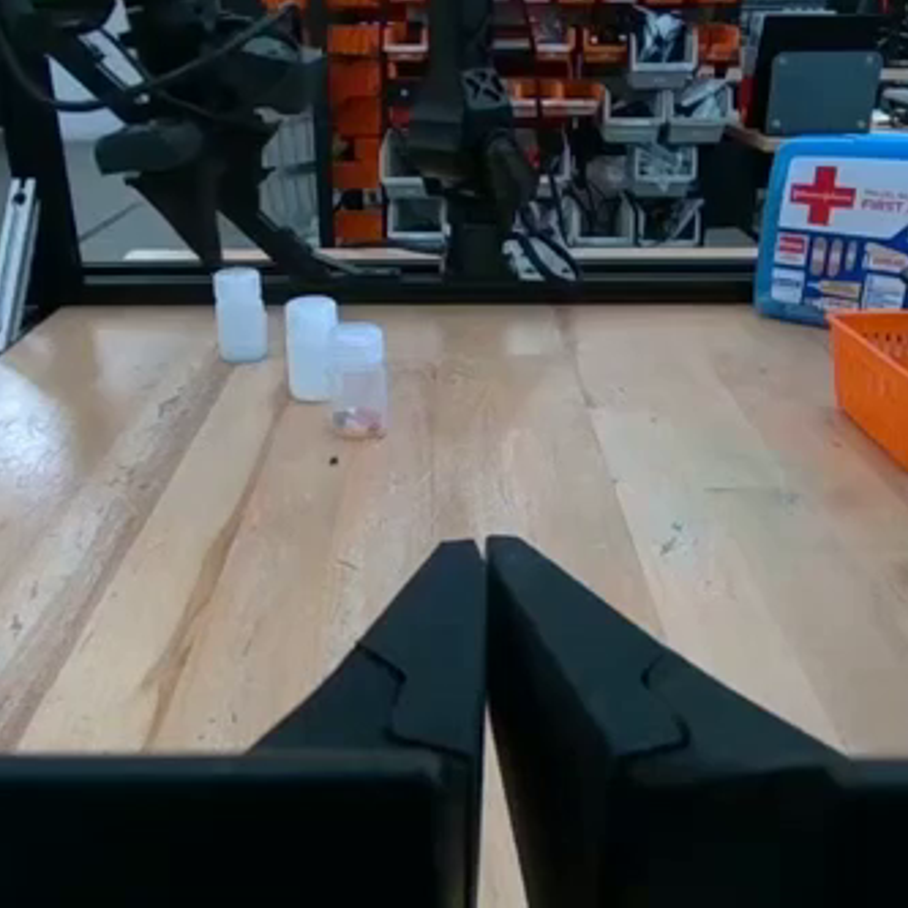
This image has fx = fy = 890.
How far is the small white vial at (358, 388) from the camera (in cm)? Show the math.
True span: about 6.7 cm
Edge pixels: (358, 323), (358, 437)
Span in pixels = 437 - 323 = 114 px
Distance = focal length * true span / span in pixels = 890 * 6.7 / 114 = 52.3 cm
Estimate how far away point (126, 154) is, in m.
0.51
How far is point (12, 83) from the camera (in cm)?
67.5
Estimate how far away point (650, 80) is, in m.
2.33
